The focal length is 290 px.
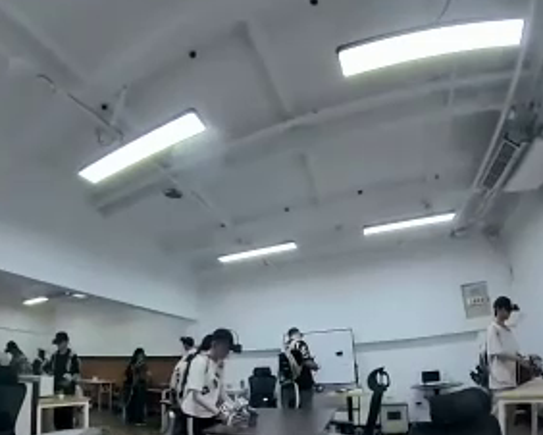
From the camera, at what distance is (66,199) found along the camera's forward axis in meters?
3.385

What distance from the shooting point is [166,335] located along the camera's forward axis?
19.211 ft

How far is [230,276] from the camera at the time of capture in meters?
5.988

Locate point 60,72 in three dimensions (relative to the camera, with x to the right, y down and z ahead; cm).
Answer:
(-189.5, -153.4, 231.1)

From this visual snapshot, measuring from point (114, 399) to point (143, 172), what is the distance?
5.317 metres

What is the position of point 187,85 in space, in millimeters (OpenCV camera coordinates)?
(-766, -1334, 2799)

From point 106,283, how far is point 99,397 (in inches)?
158.09

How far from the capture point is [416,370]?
4.272m

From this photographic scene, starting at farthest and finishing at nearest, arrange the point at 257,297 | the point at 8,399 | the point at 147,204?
the point at 257,297, the point at 147,204, the point at 8,399

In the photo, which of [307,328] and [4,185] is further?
[307,328]

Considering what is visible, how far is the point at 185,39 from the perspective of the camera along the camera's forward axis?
2406 mm

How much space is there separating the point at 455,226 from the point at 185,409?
5.060m

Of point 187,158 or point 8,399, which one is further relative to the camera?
point 187,158

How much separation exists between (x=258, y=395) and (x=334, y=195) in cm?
366.6

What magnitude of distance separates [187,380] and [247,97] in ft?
9.040

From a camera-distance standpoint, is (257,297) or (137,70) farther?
(257,297)

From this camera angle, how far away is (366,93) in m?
3.065

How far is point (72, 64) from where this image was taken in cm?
229.4

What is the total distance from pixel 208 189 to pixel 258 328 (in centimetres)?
287.2

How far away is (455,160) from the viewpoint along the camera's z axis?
3855 millimetres

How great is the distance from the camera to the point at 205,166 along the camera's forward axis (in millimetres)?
3601

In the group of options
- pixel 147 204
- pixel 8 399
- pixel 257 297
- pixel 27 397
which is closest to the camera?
pixel 8 399

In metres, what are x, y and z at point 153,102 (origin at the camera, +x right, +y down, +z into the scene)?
(-1.161, -1.240, 2.872)
